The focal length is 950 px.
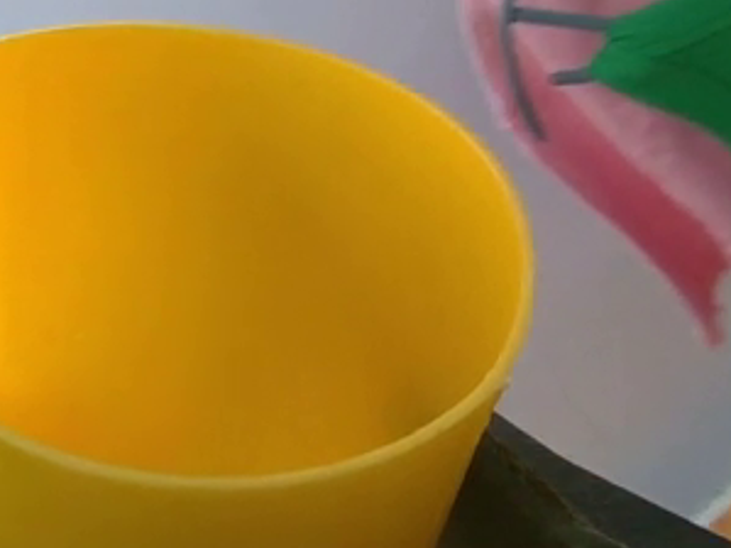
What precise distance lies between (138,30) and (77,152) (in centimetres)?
2.0

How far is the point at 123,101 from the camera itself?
0.13 meters

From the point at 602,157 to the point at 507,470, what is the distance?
48.5 centimetres

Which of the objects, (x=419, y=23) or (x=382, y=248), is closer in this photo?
(x=382, y=248)

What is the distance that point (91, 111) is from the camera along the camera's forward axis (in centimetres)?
13.2

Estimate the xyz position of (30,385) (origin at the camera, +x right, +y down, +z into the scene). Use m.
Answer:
(-0.053, 0.018, 0.144)

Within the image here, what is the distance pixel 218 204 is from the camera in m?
0.15

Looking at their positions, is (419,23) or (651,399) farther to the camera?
(651,399)

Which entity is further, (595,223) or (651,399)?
(651,399)

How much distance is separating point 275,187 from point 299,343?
2.6 cm

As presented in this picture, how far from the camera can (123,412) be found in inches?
6.13

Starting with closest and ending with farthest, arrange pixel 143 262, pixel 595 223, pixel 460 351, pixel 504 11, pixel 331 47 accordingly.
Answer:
pixel 460 351, pixel 143 262, pixel 504 11, pixel 331 47, pixel 595 223

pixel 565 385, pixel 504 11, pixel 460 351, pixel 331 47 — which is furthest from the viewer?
pixel 565 385

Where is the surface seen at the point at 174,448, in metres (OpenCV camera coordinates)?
(-0.033, 0.030, 0.161)

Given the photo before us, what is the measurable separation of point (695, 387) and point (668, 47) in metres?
0.46

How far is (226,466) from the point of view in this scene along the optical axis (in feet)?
0.54

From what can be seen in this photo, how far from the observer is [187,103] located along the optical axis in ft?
0.45

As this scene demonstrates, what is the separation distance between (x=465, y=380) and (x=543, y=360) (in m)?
0.69

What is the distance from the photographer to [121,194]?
141mm

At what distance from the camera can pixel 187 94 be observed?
0.450 feet

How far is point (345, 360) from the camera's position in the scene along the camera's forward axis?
15.0 centimetres

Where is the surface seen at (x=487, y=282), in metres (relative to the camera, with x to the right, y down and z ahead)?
(0.014, 0.001, 0.118)
